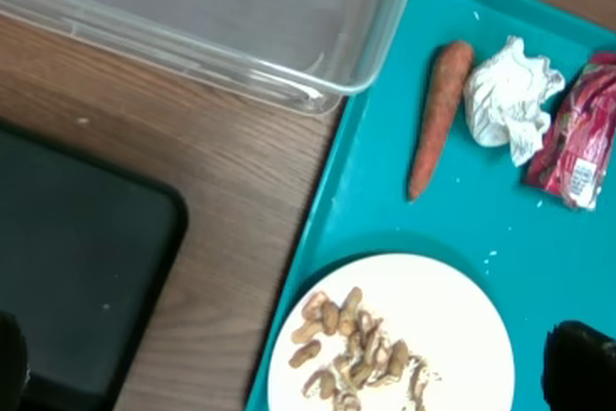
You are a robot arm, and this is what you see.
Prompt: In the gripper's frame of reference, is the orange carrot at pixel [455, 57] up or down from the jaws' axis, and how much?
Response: It's 0.046 metres down.

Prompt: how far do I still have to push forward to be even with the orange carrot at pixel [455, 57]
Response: Around 0.327 metres to go.

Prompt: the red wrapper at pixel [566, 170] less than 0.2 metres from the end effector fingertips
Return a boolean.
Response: false

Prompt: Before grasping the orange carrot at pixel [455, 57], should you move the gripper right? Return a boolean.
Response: true

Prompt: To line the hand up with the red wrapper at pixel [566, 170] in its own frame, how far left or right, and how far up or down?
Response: The gripper should go 0.218 metres right and 0.128 metres down.

